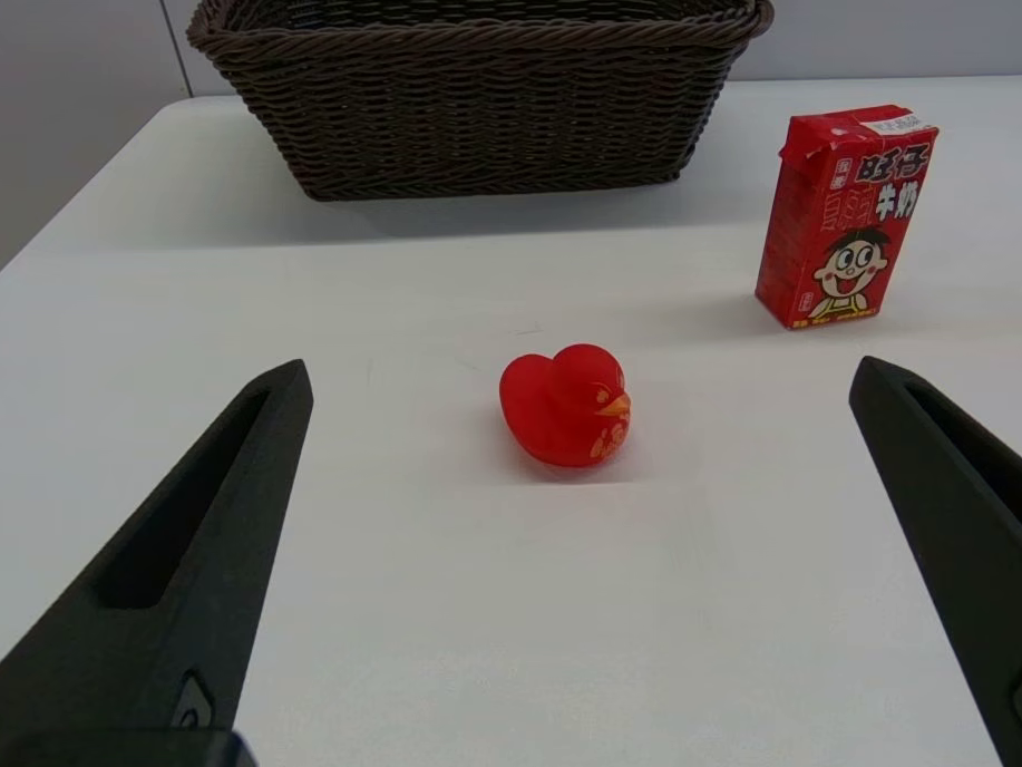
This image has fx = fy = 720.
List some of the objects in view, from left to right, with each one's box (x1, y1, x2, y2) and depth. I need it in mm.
1. brown wicker basket: [187, 0, 772, 200], 365 mm
2. red heart-shaped object: [499, 343, 631, 467], 242 mm
3. red milk carton: [756, 105, 938, 329], 279 mm

